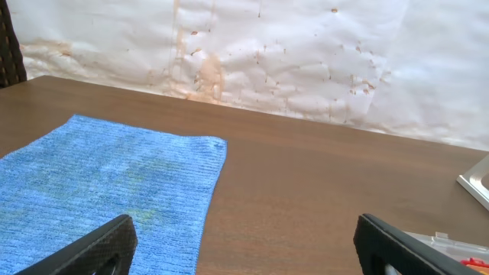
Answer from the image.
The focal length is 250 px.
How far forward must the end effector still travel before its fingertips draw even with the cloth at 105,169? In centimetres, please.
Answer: Approx. 22 centimetres.
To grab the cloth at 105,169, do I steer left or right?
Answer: Easy: left.
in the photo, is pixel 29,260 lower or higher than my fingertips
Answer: Pixel 29,260 is lower in the photo.
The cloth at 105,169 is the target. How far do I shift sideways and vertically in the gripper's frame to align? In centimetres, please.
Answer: Move 21 centimetres left and 13 centimetres down.
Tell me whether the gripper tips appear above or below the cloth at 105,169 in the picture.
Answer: The gripper tips appear below the cloth at 105,169 in the picture.
